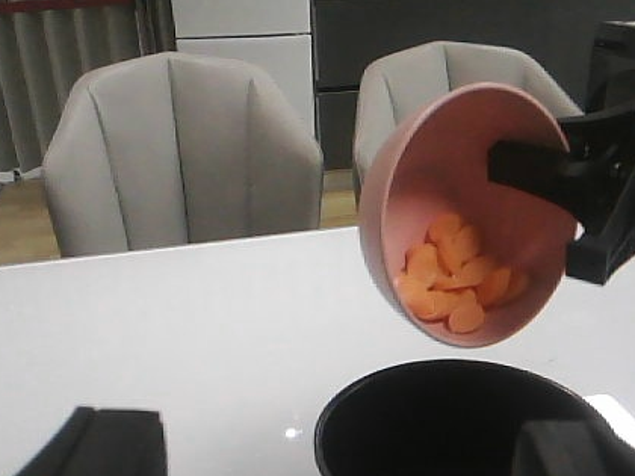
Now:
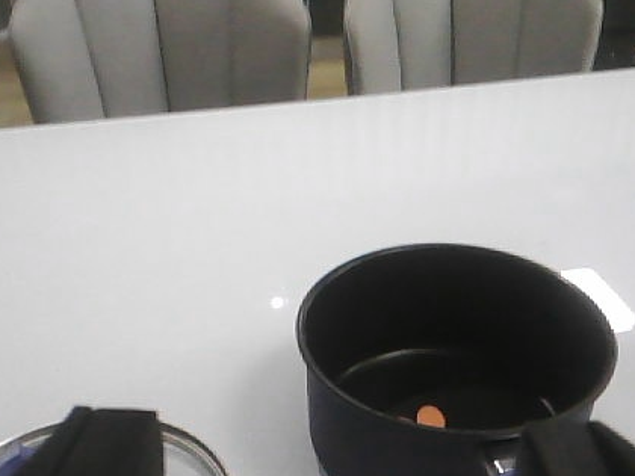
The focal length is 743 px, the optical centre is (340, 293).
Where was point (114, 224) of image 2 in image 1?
[136, 349]
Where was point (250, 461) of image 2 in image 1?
out of view
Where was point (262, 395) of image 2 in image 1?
out of view
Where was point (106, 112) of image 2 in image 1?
[130, 244]
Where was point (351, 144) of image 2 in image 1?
[363, 268]
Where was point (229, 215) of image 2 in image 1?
[246, 337]
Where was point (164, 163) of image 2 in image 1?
[184, 290]
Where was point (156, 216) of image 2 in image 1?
[177, 340]
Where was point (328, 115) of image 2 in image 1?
[341, 242]
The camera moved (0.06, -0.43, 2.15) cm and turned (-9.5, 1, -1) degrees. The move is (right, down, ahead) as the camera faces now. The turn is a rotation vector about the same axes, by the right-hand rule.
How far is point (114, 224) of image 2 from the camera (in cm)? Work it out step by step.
Match in image 1: (136, 349)
Lens distortion: small
With the camera's turn undone = (136, 349) rotated by (9.5, -1, 1) degrees = (122, 222)
Parallax in x = 122 − 114 = 8 px, too small to triangulate
Depth ≈ 66.0 cm
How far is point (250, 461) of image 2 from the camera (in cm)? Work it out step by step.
Match in image 1: out of view, so can't triangulate
Depth ≈ 43.2 cm
